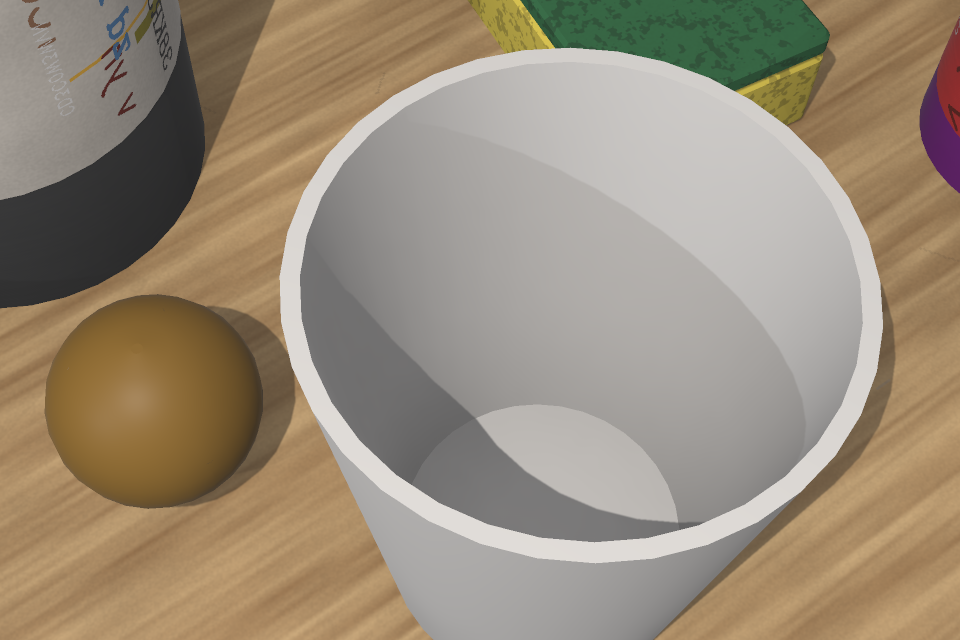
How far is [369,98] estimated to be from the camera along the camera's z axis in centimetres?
36.4

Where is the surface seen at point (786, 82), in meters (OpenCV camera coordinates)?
(0.071, -0.055, 0.344)

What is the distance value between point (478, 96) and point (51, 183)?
10.4cm

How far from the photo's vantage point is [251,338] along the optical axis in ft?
1.080

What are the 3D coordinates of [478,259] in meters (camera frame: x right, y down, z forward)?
(0.000, -0.011, 0.276)

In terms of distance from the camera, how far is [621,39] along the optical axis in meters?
0.335

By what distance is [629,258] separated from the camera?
0.276 m

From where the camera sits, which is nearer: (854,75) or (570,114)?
(570,114)

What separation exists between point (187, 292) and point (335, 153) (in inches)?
4.49

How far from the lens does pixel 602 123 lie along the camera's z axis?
252 mm

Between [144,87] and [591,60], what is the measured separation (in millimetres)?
107

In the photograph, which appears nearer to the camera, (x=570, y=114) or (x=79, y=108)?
(x=570, y=114)

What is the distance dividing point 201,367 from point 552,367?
0.073m

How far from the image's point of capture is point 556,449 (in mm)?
313

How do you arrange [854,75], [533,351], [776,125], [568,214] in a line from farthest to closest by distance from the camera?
1. [854,75]
2. [533,351]
3. [568,214]
4. [776,125]

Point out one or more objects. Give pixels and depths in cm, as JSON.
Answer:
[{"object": "ball", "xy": [153, 401], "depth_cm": 27.5}]

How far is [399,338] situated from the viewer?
0.901ft

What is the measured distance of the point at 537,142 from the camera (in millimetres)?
256
